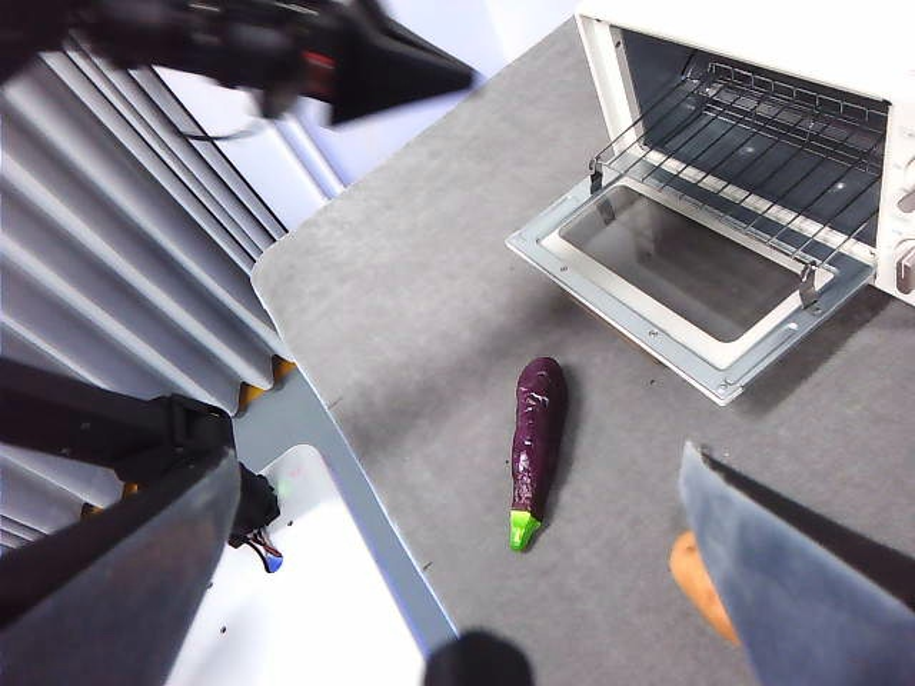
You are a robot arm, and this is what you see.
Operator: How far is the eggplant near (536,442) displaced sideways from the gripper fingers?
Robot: Right by 5.6 cm.
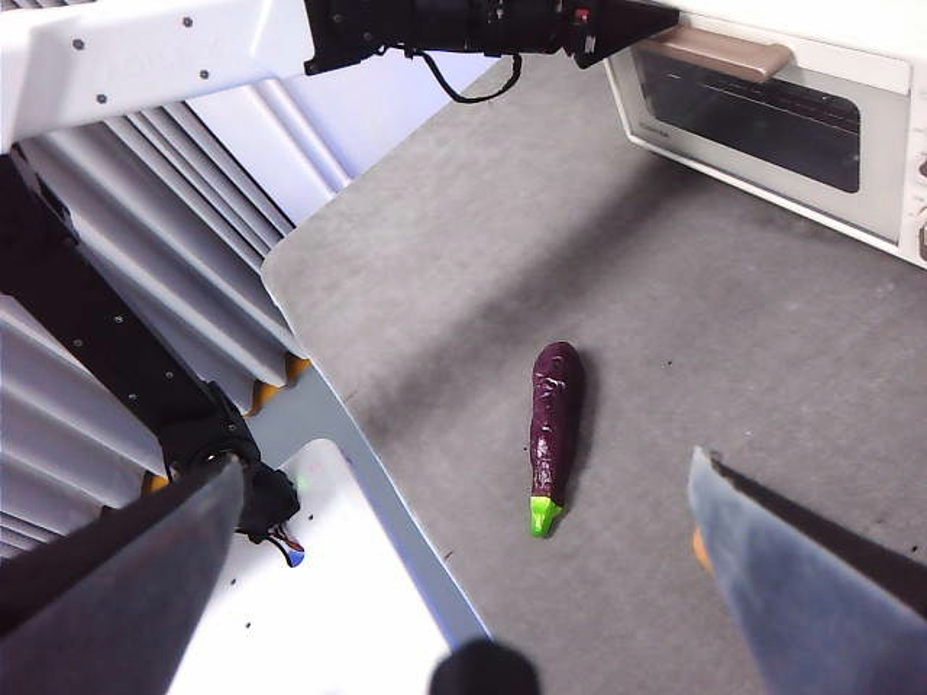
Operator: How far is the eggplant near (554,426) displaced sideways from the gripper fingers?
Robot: Right by 6.4 cm.
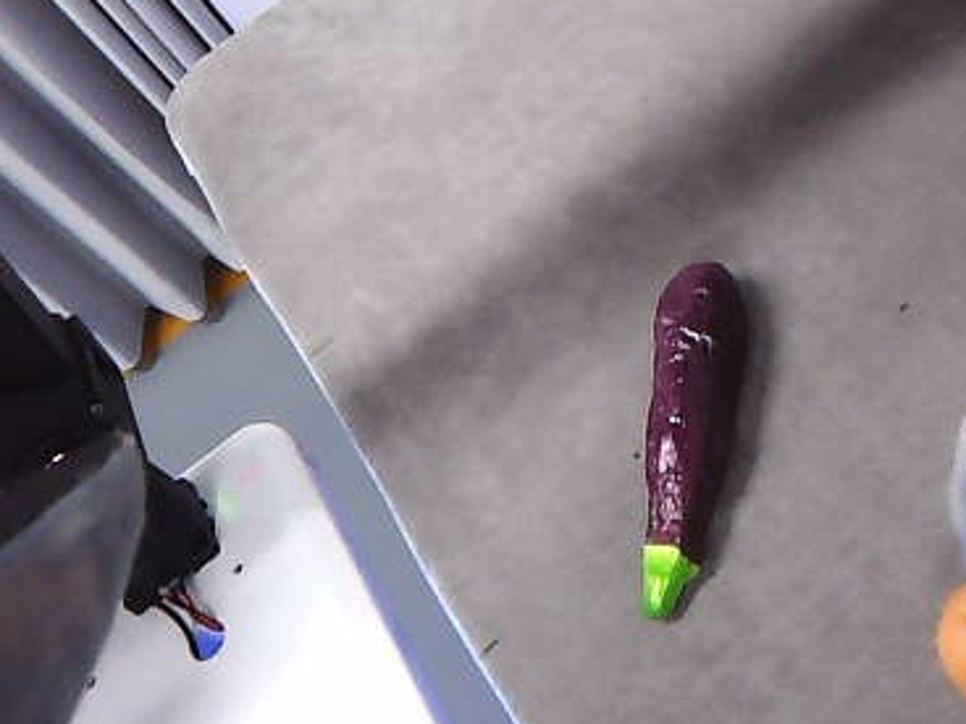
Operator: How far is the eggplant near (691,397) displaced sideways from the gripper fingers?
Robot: Right by 5.7 cm.
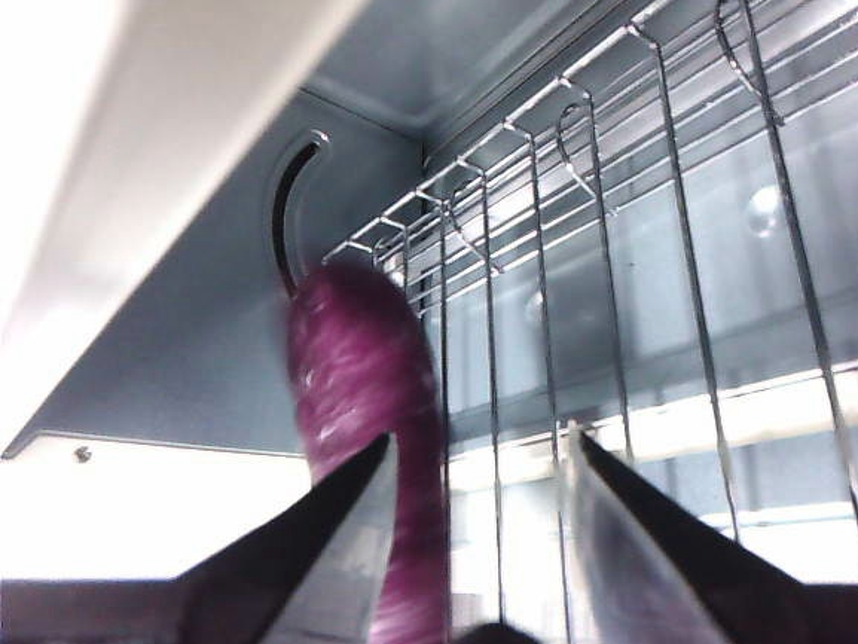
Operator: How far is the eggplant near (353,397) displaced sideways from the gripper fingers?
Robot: Left by 4.1 cm.
